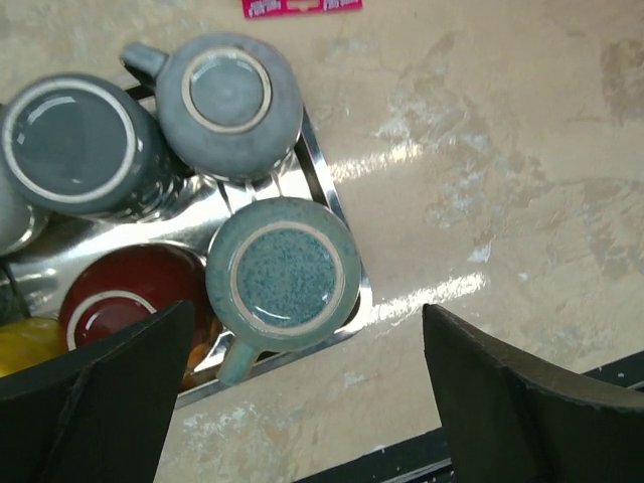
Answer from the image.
Which direction, left or right in the image, do you nudge the dark grey mug at pixel (86, 153) to move it farther from the teal speckled mug at pixel (285, 267)? Left.
In the camera's image, would moving the red mug at pixel (137, 281) straight to the left head it toward the teal speckled mug at pixel (285, 267)? No.
Suppose I mirror this picture across its vertical axis. Would the red mug at pixel (137, 281) then appear on the right or left? Right.
If you index the photo as a matrix with rows counted from the top, does the dark grey mug at pixel (86, 153) sit in a later row than the red mug at pixel (137, 281)? No.
